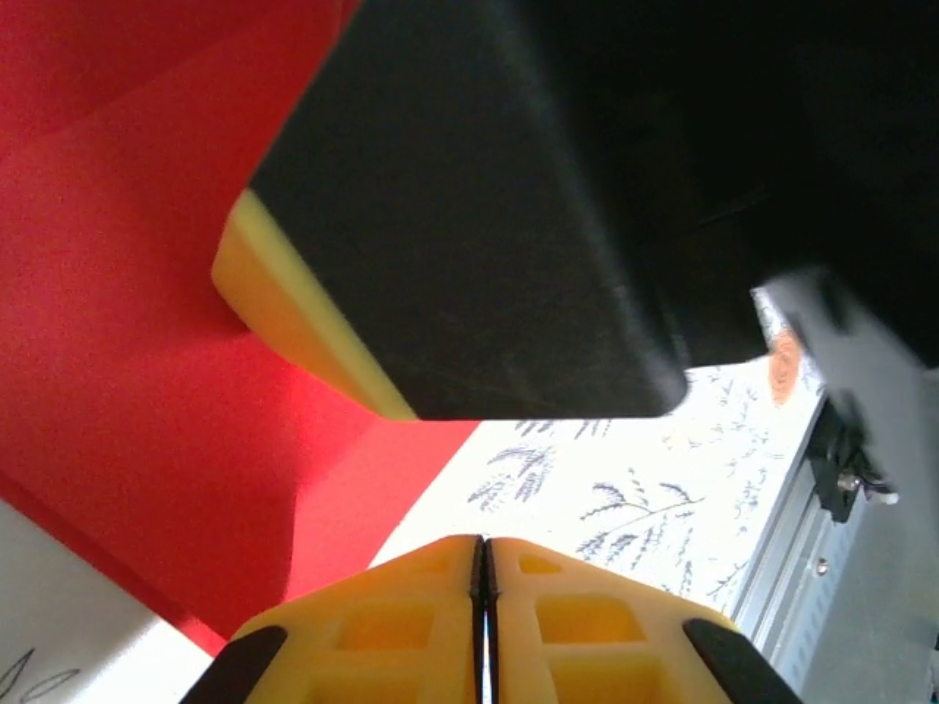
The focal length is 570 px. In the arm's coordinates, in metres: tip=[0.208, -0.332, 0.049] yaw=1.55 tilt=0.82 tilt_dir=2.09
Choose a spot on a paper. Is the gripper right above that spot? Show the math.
Paper: at (79, 644)
Going straight down, the gripper lands at: (368, 509)
Error right in the image ~ -0.052 m
Error up in the image ~ -0.008 m
Image right, in the arm's axes = (cos(yaw), sin(yaw)) = (cos(1.55), sin(1.55)) = (0.021, 1.000)
Image up, in the arm's axes = (-sin(yaw), cos(yaw)) = (-1.000, 0.021)
Move = error right * image right + error up * image up = -0.052 * (0.021, 1.000) + (-0.008) * (-1.000, 0.021) = (0.007, -0.052) m
Target = tip + move = (0.208, -0.332) + (0.007, -0.052) = (0.215, -0.384) m
Length of the move = sqrt(0.007**2 + (-0.052)**2) = 0.052 m
Lined up (within 0.02 m)? 0.052 >= 0.02, so no
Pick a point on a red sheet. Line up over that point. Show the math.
Red sheet: at (226, 487)
Going straight down, the gripper lands at: (368, 509)
Error right in the image ~ -0.029 m
Error up in the image ~ 0.011 m
Image right, in the arm's axes = (cos(yaw), sin(yaw)) = (cos(1.55), sin(1.55)) = (0.021, 1.000)
Image up, in the arm's axes = (-sin(yaw), cos(yaw)) = (-1.000, 0.021)
Move = error right * image right + error up * image up = -0.029 * (0.021, 1.000) + 0.011 * (-1.000, 0.021) = (-0.012, -0.029) m
Target = tip + move = (0.208, -0.332) + (-0.012, -0.029) = (0.196, -0.361) m
Length of the move = sqrt((-0.012)**2 + (-0.029)**2) = 0.031 m
Lined up already (within 0.02 m)? 0.031 >= 0.02, so no
